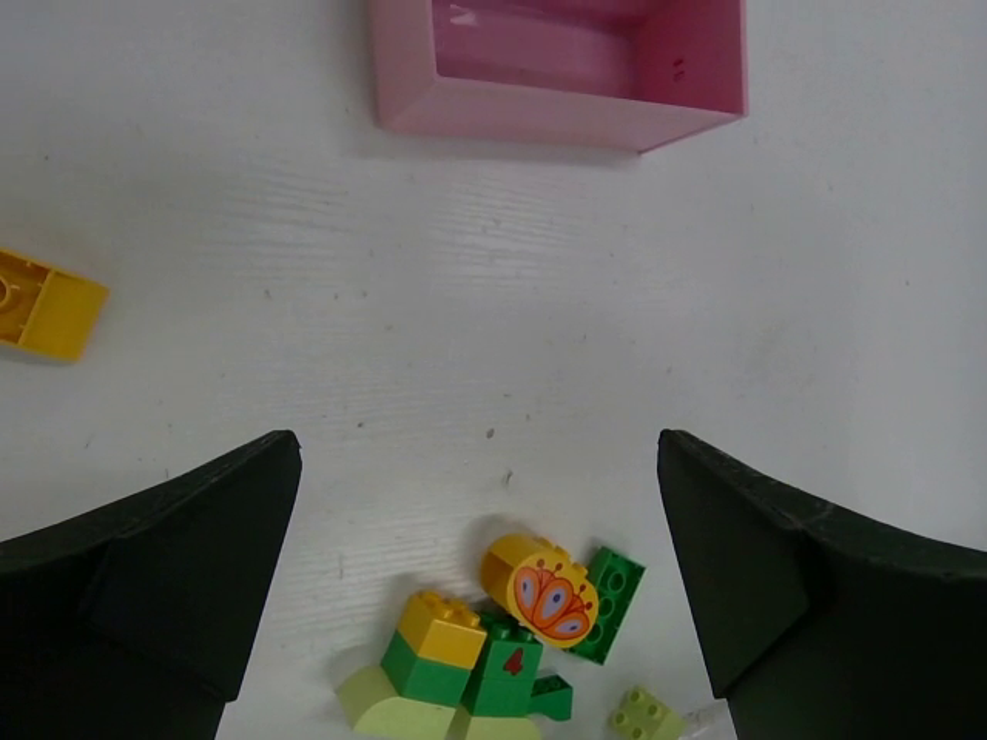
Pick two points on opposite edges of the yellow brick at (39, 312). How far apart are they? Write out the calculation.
Physical span ≈ 3.1 cm
Edges: (26, 352), (55, 269)
Span in the image = √((55 − 26)² + (352 − 269)²) = 88 px
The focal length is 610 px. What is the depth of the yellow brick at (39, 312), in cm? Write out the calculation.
Depth = focal length × physical span ÷ span in the image = 610 × 3.1 ÷ 88 = 21.5 cm
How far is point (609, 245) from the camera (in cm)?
35.3
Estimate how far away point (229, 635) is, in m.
0.113
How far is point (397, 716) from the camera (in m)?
0.277
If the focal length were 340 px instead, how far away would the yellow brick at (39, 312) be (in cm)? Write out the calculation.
Depth = focal length × physical span ÷ span in the image = 340 × 3.1 ÷ 88 = 12.0 cm
